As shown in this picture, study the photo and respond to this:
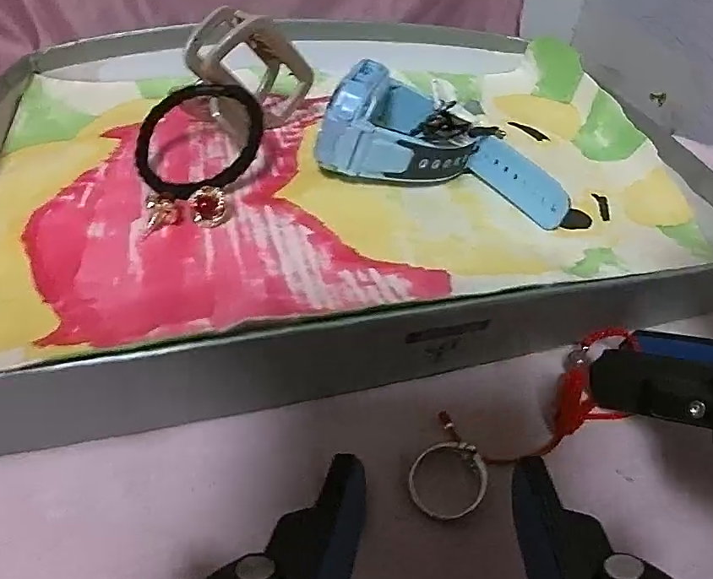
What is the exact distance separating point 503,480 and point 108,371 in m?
0.102

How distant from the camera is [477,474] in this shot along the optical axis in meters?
0.128

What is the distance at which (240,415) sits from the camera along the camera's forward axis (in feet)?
0.442

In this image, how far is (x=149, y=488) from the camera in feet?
0.383

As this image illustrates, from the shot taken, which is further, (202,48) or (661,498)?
(202,48)

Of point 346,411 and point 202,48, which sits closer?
point 346,411

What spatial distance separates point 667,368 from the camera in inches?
4.66

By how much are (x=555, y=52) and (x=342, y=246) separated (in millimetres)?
243

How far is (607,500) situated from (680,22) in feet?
3.900

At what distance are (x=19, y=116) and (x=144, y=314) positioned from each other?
18.1cm

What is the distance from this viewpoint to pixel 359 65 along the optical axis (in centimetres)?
20.5

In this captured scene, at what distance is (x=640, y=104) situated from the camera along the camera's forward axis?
105.2 centimetres

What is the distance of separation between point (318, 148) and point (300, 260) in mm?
53

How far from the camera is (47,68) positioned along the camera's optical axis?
0.826ft

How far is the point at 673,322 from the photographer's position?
7.06 inches

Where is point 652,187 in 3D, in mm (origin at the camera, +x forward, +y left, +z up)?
(249, -159, 60)

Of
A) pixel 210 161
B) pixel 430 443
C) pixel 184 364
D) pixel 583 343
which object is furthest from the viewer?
pixel 210 161

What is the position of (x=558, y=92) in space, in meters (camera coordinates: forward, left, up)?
(0.317, -0.131, 0.137)

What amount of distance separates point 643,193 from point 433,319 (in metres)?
0.192

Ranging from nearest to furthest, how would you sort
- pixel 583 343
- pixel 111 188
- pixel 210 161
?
pixel 583 343, pixel 111 188, pixel 210 161

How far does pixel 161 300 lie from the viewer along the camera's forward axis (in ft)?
0.508

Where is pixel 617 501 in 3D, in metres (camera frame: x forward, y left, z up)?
(0.124, -0.072, -0.059)
